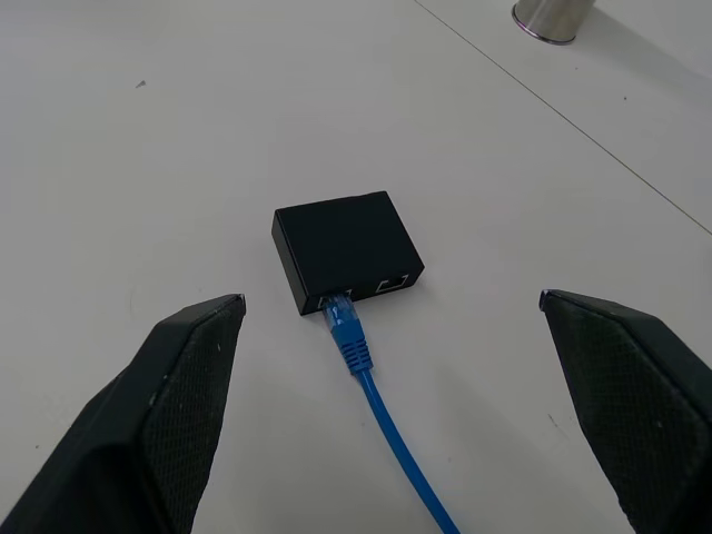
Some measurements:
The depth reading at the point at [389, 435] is 0.152m.
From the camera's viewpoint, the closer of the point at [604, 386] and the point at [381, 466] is the point at [604, 386].
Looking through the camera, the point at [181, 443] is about 0.067m away.
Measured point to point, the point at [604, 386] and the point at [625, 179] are 0.267m apart.
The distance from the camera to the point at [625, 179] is 0.291m.
